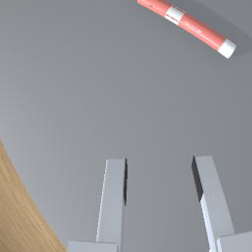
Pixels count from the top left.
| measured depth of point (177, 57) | 19 cm |
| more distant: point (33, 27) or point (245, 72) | Point (33, 27) |
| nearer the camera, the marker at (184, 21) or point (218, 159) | The marker at (184, 21) |
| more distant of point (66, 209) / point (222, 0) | Point (66, 209) |
